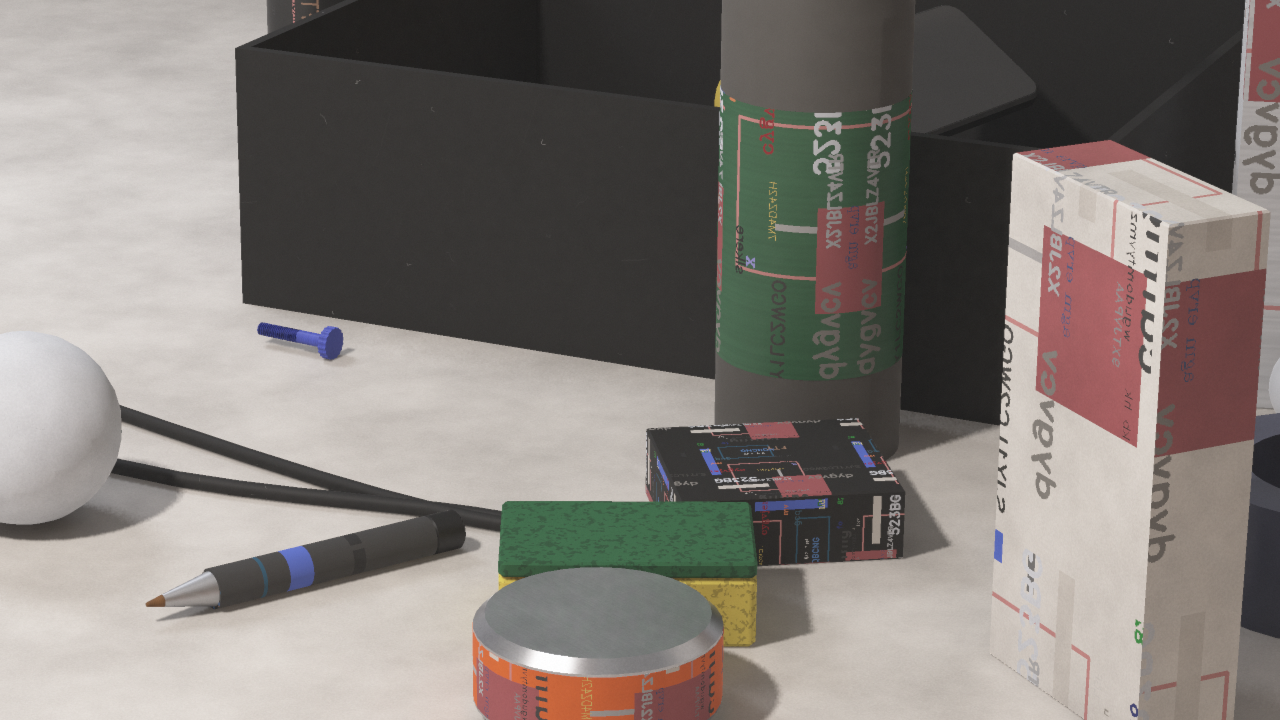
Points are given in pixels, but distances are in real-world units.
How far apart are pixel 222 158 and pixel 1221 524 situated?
80.3 cm

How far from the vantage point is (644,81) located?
180.3 centimetres

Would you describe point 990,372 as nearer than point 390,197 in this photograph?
Yes

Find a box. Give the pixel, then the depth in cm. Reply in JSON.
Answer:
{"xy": [1126, 433], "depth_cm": 113.1}

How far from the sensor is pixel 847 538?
1.306 metres

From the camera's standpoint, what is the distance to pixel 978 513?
1357mm

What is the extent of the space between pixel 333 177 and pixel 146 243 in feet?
0.533

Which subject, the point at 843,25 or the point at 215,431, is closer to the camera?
the point at 843,25

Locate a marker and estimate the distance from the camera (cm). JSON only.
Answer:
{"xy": [318, 562], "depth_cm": 127.6}

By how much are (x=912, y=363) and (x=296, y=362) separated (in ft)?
0.886

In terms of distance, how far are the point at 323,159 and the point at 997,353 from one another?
0.321 metres

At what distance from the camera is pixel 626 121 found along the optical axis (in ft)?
4.853

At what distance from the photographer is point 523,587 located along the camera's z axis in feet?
3.921

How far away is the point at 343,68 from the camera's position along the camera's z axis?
1530mm

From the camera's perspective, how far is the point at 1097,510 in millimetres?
1154

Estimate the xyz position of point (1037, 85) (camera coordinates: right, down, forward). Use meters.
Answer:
(0.196, -0.135, 1.713)

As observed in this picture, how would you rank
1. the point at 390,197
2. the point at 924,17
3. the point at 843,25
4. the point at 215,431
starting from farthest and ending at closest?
1. the point at 924,17
2. the point at 390,197
3. the point at 215,431
4. the point at 843,25

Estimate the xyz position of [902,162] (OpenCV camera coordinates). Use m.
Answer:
(0.104, -0.078, 1.373)

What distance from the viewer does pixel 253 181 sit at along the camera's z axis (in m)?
1.568
